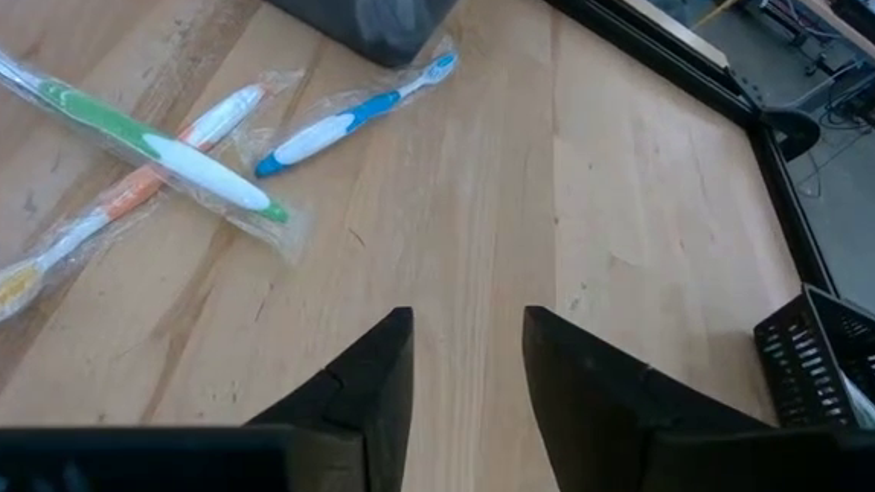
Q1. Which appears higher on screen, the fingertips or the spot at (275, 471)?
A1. In the image, the fingertips appear higher than the spot at (275, 471).

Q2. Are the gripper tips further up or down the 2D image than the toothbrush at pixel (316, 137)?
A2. In the 2D image, the gripper tips appear further down.

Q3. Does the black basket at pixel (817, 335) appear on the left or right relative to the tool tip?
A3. For the black basket at pixel (817, 335), it's right.

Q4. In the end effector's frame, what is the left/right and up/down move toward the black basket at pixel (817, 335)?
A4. The sideways and vertical offset from the gripper's axis to the black basket at pixel (817, 335) is 262 millimetres right and 122 millimetres down.

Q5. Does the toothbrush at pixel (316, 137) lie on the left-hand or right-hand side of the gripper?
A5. I'd say left.

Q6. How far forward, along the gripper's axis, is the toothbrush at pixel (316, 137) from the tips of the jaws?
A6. Looks like 177 millimetres.

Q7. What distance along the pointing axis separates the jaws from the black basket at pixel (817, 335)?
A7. The black basket at pixel (817, 335) is 195 millimetres ahead.

